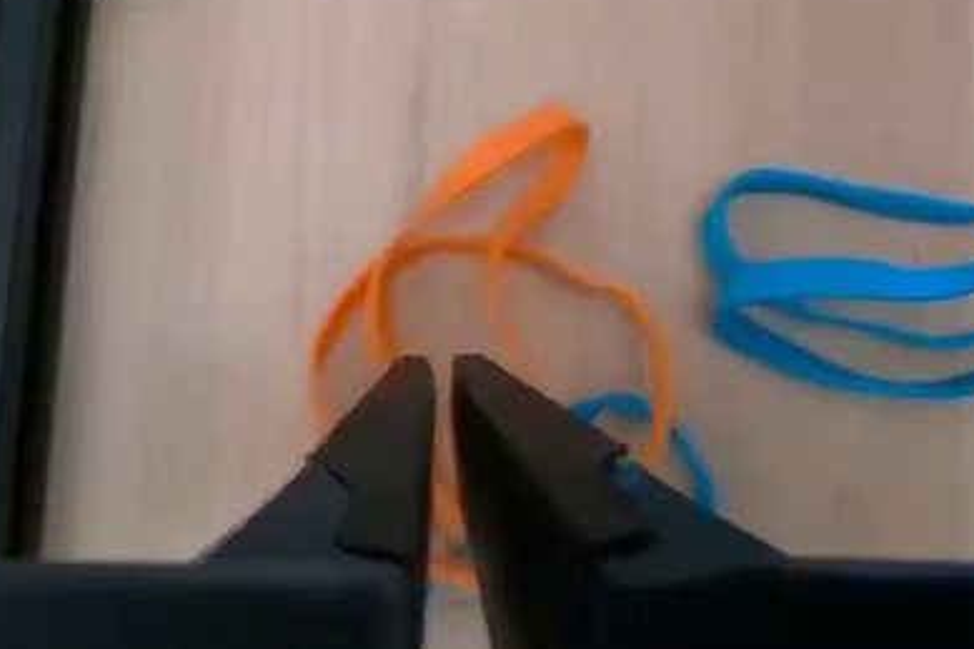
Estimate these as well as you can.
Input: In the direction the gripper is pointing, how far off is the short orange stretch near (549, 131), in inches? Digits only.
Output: 1.7
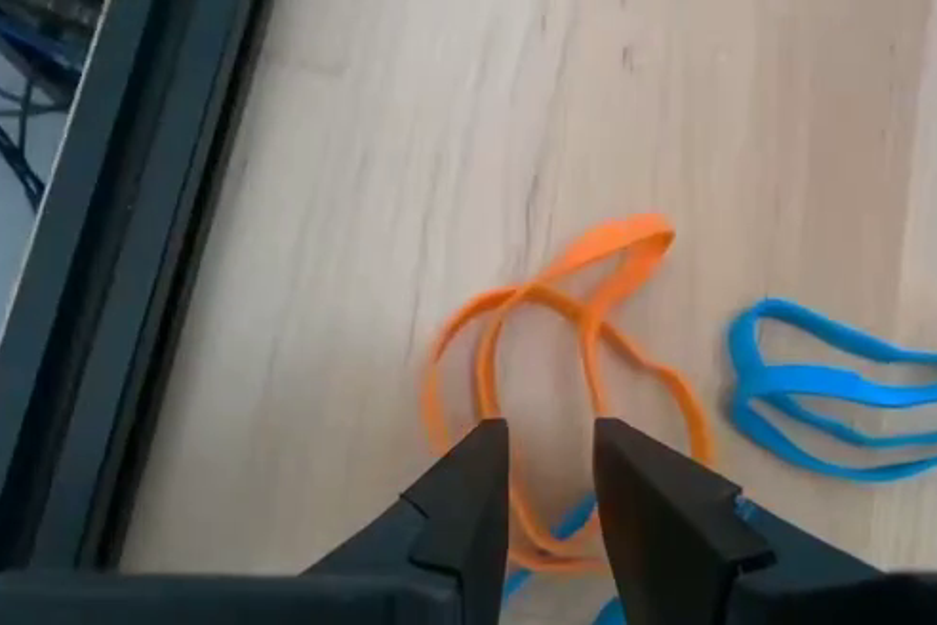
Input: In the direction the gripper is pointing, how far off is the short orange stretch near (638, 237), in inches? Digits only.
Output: 1.6
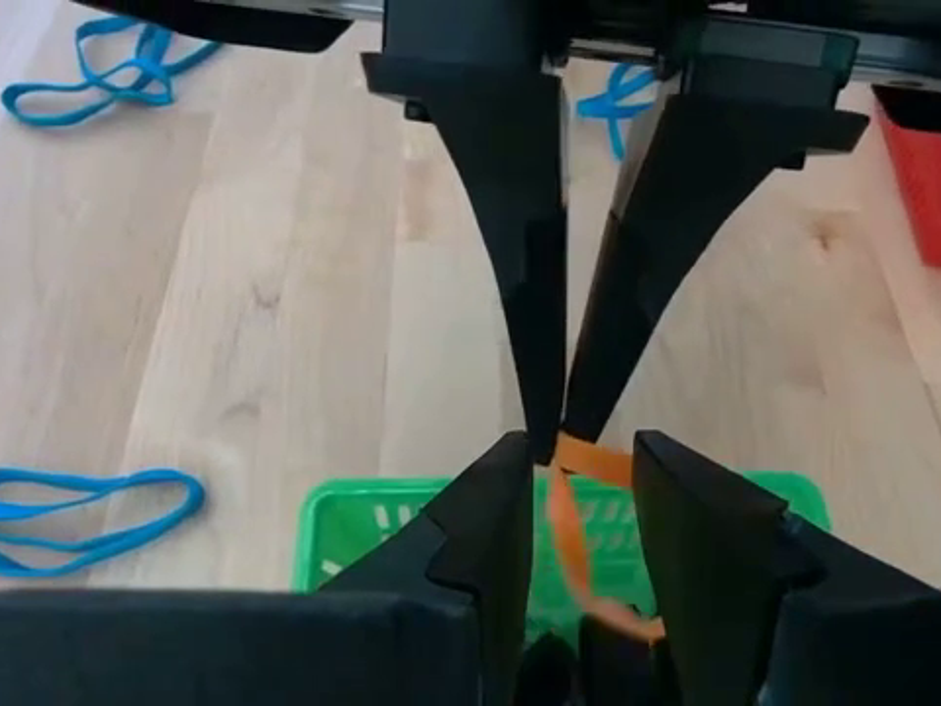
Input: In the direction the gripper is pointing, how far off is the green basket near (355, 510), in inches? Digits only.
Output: 2.3
